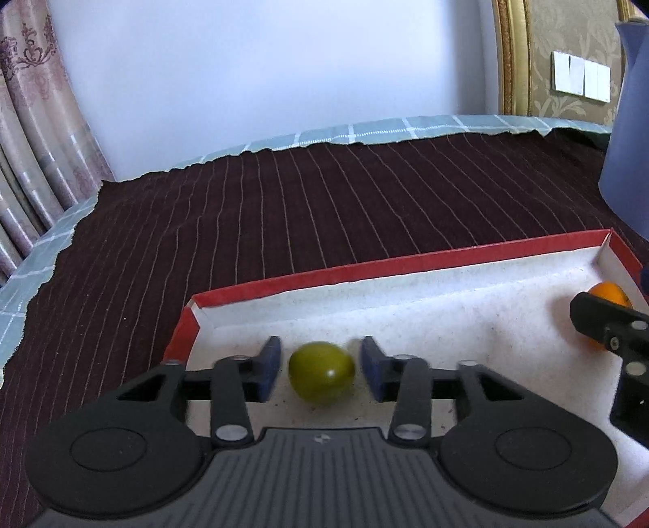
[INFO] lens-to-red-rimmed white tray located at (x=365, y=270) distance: 7.0 inches
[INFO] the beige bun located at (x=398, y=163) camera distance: not in frame
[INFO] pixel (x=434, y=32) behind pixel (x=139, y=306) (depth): 9.6 inches
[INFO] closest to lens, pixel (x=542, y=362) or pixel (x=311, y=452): pixel (x=311, y=452)
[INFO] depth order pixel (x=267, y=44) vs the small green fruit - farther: pixel (x=267, y=44)
